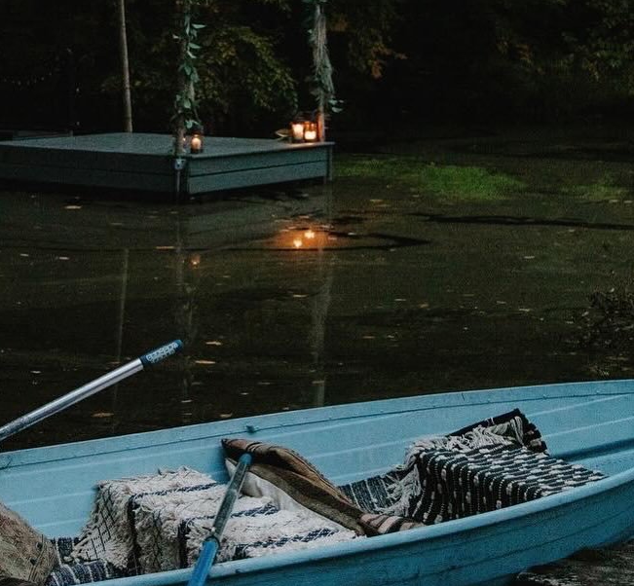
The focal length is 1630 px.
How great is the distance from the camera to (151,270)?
12486 millimetres

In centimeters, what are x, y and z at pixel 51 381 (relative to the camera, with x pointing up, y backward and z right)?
(-48, -880, -144)

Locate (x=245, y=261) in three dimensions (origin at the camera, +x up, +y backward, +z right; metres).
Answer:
(0.25, -12.97, -0.57)

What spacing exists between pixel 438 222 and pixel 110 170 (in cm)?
378

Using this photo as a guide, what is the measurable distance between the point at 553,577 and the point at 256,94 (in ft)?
55.8

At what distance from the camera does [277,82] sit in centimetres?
2254

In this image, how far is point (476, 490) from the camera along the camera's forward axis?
19.1ft

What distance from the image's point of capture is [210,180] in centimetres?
1691

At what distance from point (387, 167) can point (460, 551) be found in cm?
1603

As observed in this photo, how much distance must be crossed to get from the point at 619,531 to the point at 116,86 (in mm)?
17704

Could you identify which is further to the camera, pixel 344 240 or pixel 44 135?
pixel 44 135

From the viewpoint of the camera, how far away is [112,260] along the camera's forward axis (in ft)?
42.6

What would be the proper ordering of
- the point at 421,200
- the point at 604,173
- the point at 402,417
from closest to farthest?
the point at 402,417
the point at 421,200
the point at 604,173

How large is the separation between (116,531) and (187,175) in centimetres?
1129

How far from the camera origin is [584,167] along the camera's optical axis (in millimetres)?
21415

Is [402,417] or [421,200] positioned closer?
[402,417]

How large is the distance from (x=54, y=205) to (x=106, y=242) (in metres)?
2.78

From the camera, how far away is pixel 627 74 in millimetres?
27805

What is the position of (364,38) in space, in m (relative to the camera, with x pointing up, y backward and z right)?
(3.94, -25.15, 0.74)

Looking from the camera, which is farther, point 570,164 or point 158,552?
point 570,164

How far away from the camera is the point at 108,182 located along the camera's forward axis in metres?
17.1

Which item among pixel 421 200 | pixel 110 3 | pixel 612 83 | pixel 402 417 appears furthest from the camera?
pixel 612 83

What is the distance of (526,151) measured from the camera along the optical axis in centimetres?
2400
